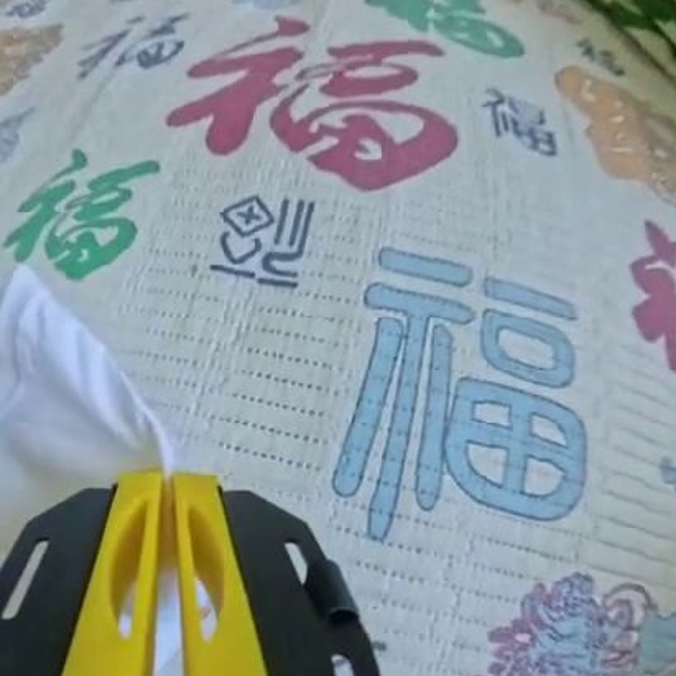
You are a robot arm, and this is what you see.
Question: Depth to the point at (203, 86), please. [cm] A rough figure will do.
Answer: 30 cm

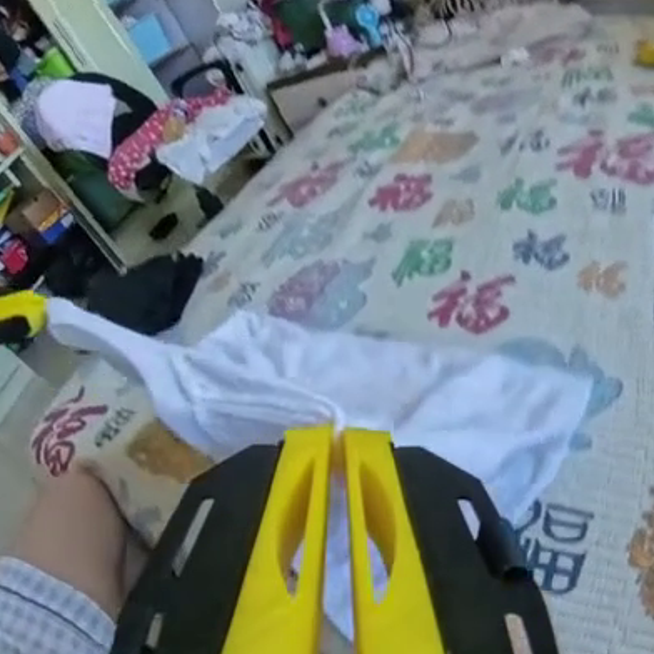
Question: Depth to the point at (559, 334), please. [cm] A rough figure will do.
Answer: 44 cm

